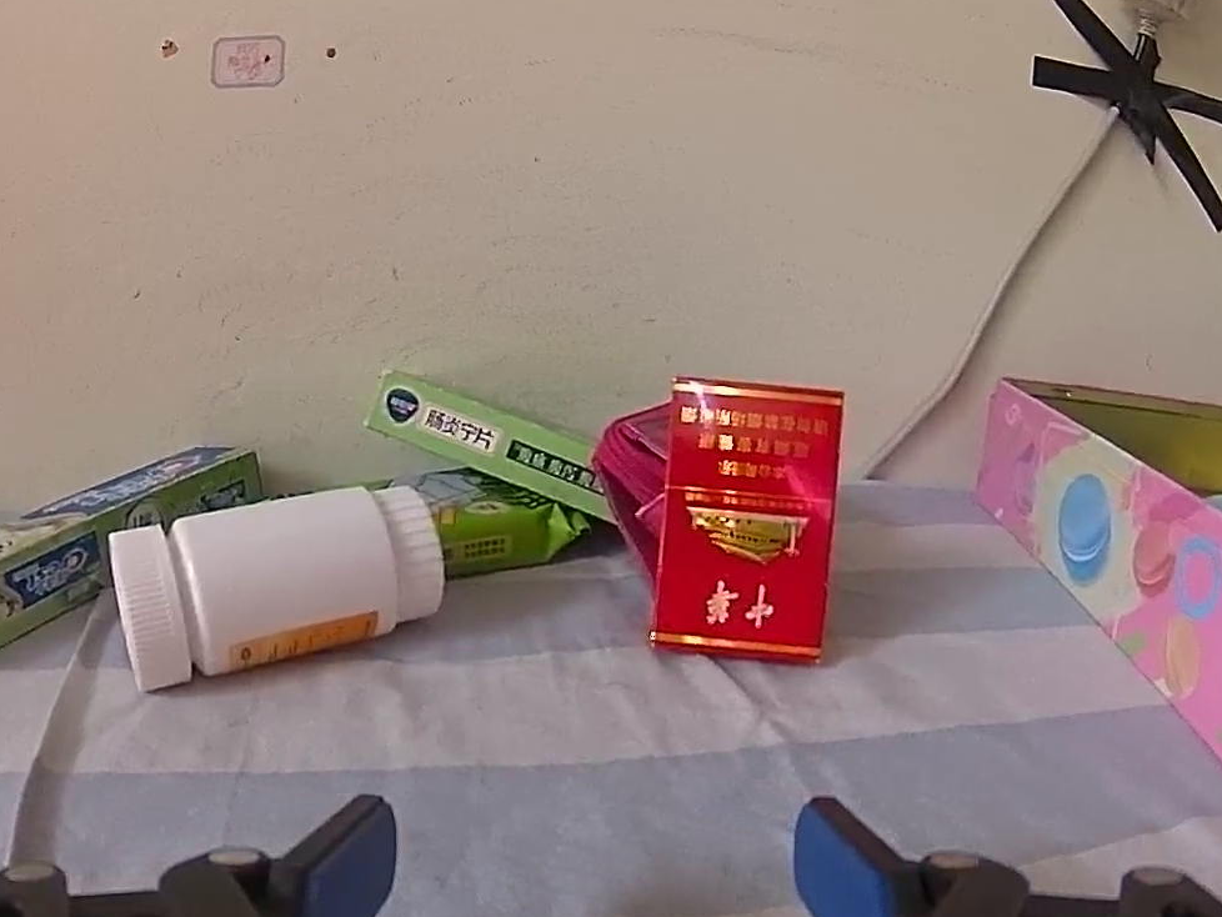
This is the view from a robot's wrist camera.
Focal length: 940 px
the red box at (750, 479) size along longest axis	3 inches
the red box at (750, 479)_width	2 inches
